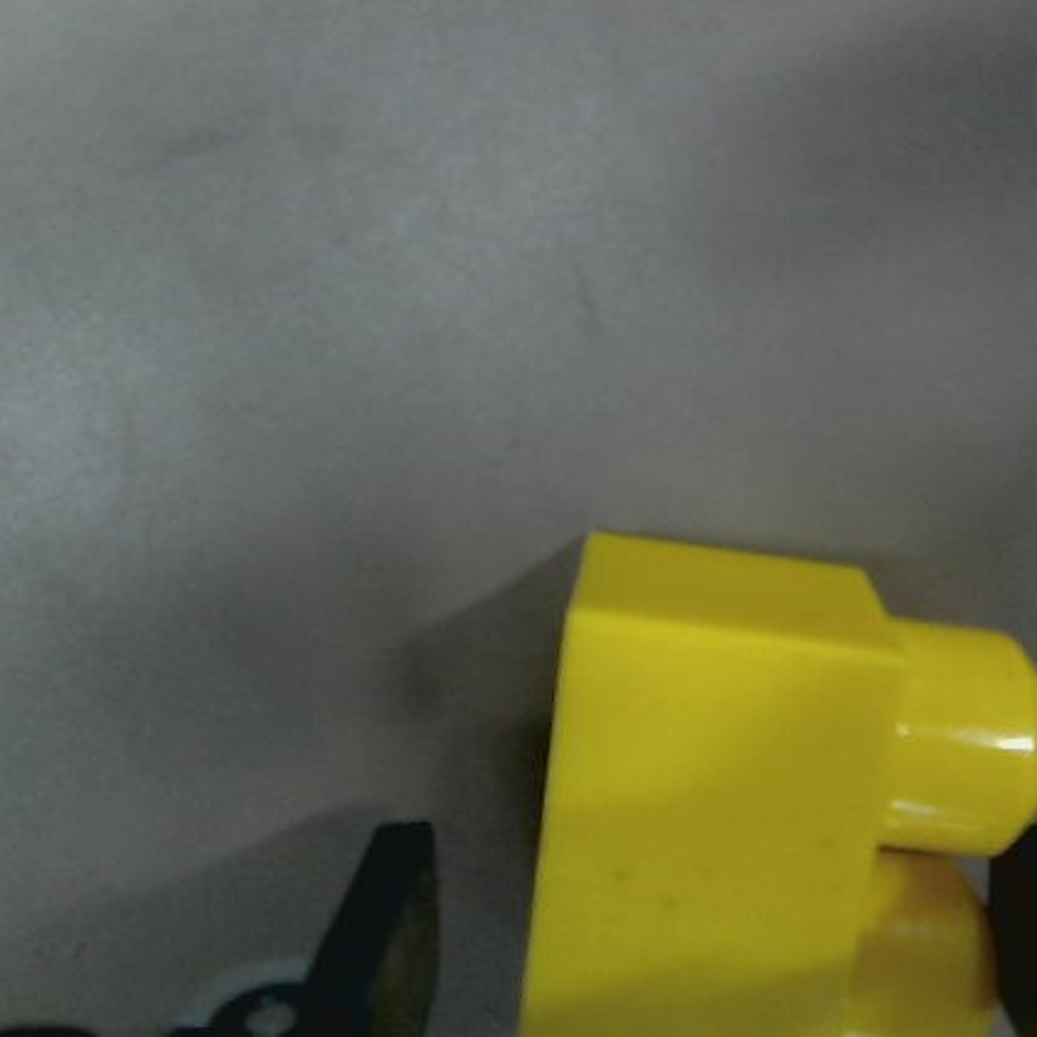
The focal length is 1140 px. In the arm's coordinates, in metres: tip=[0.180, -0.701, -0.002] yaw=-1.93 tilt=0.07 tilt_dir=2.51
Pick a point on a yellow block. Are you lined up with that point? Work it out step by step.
Yellow block: at (757, 730)
Going straight down, the gripper lands at: (723, 860)
Gap right in the image: about 0.002 m
Gap up in the image: about 0.032 m
Image right, in the arm's axes = (cos(yaw), sin(yaw)) = (cos(-1.93), sin(-1.93)) = (-0.352, -0.936)
Image up, in the arm's axes = (-sin(yaw), cos(yaw)) = (0.936, -0.352)
Move = gap right * image right + gap up * image up = 0.002 * (-0.352, -0.936) + 0.032 * (0.936, -0.352) = (0.029, -0.013) m
Goal = tip + move = (0.180, -0.701) + (0.029, -0.013) = (0.209, -0.714) m
Length of the move = sqrt(0.029^2 + (-0.013)^2) = 0.032 m
Lined up (within 0.02 m)? 0.032 >= 0.02, so no
